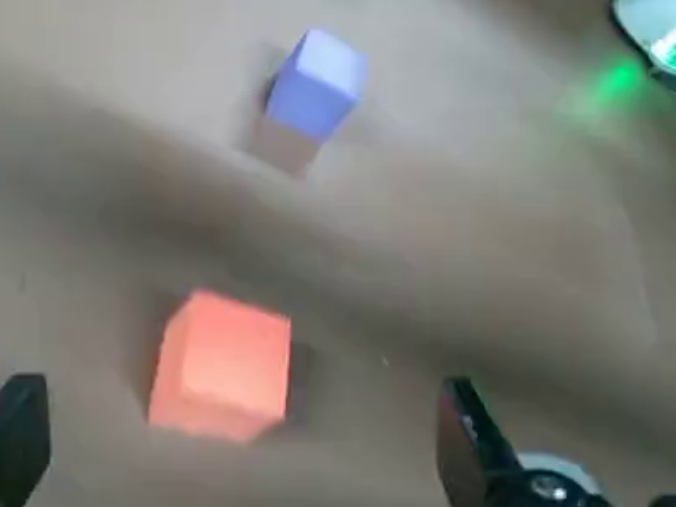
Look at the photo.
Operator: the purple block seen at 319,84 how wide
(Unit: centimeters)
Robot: about 6.8 centimetres
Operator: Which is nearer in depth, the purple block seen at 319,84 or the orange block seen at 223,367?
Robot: the orange block
